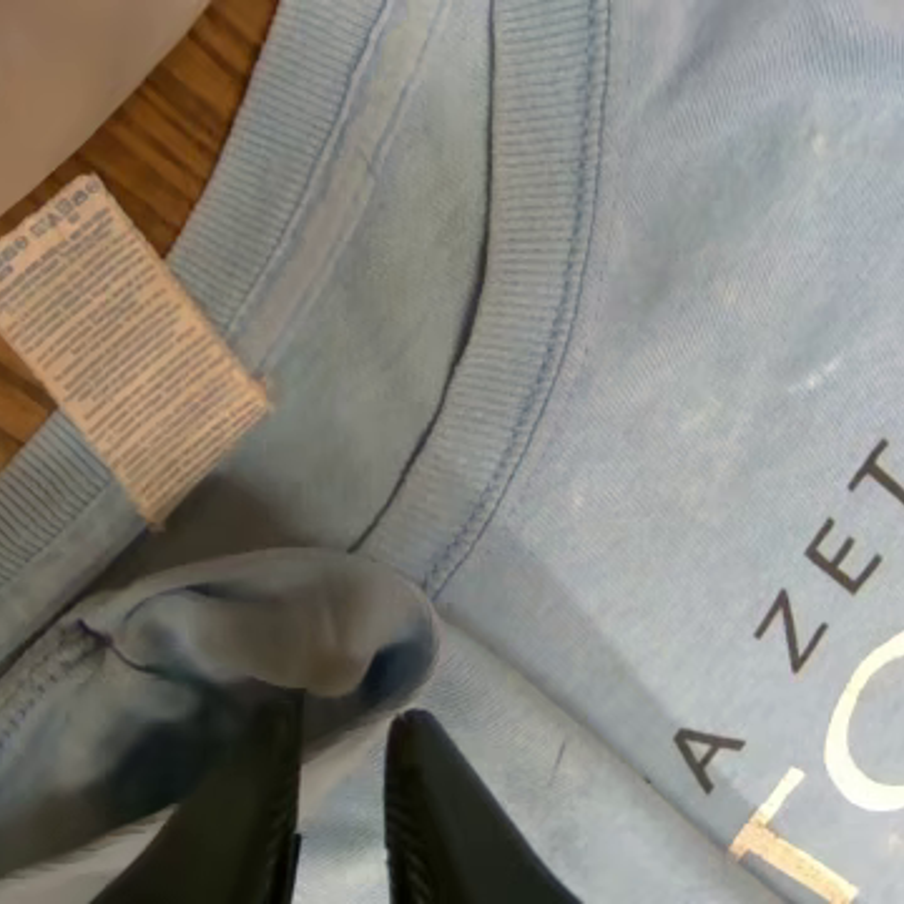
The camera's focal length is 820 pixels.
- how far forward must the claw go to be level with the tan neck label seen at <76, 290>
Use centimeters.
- 5.5 cm more.
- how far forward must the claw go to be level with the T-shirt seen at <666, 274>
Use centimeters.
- 6.9 cm more.
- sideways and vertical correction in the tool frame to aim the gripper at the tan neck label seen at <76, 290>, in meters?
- To center the tan neck label seen at <76, 290> on the tool axis, the gripper moves 0.042 m left and 0.039 m up.
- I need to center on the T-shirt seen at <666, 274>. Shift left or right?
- Hmm, right.
